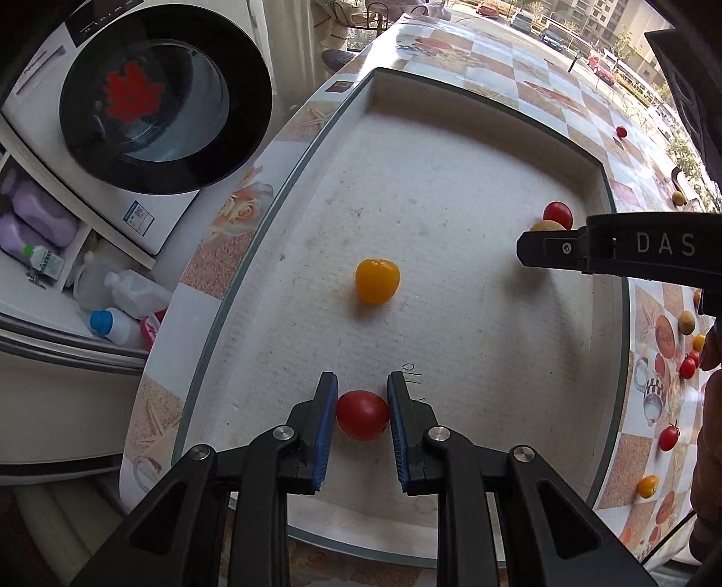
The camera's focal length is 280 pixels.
### Teleop here, how wide is the yellow tomato at x=377, y=280 so I can set the jaws?
2.1 cm or so.

### Which is farther from the spot the photo was taken from, the red cherry tomato at x=362, y=415 or the shallow white box?
It's the shallow white box.

### Please report the distance between the lens and the yellow tomato at x=377, y=280.
It's about 12.7 cm away.

### how far between the red cherry tomato at x=362, y=415 and the shallow white box at x=451, y=113
It's about 22.6 cm.

